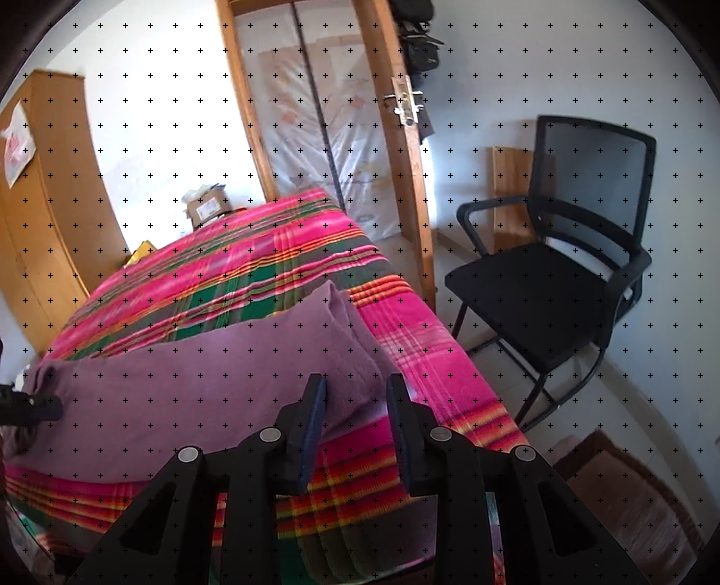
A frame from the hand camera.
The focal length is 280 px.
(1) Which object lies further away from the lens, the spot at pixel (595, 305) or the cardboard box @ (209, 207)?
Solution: The cardboard box @ (209, 207).
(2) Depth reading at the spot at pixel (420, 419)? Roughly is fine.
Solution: 9 cm.
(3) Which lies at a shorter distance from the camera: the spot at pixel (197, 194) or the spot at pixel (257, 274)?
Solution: The spot at pixel (257, 274).
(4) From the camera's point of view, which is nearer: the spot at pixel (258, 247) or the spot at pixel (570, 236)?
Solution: The spot at pixel (258, 247).
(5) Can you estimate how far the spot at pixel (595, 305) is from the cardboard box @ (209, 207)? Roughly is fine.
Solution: 161 cm.
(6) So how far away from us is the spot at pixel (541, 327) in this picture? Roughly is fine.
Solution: 57 cm.
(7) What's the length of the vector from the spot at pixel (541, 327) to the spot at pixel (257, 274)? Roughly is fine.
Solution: 62 cm.
